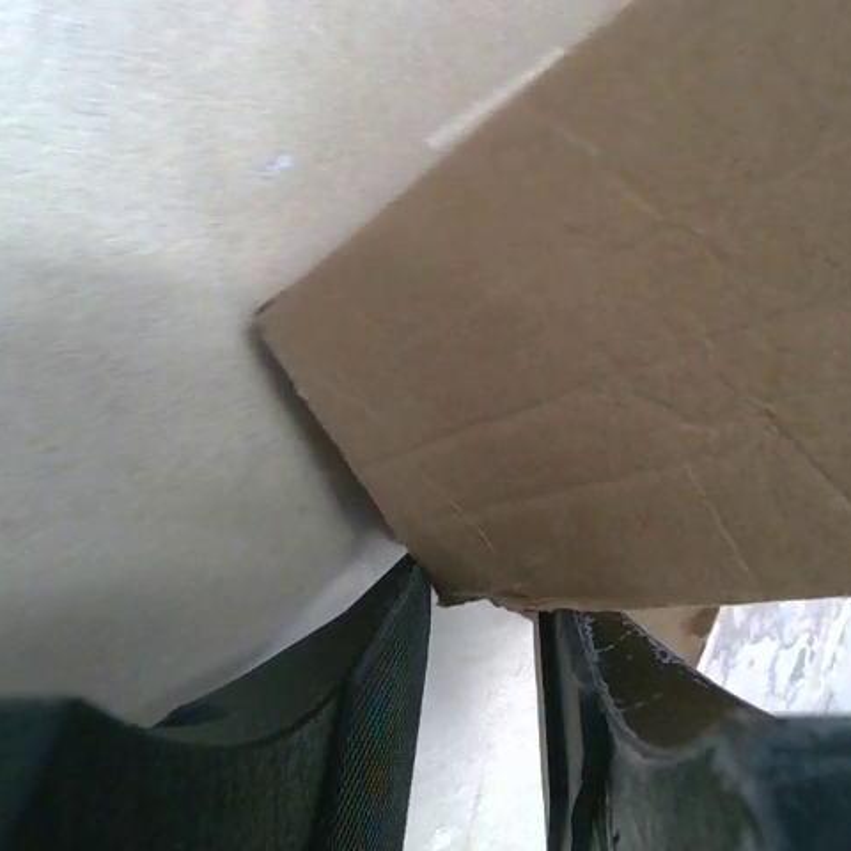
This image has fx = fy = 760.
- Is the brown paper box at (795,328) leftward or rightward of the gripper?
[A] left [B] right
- B
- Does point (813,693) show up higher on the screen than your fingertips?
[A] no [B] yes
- A
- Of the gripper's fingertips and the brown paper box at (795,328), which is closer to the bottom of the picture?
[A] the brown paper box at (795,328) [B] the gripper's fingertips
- B
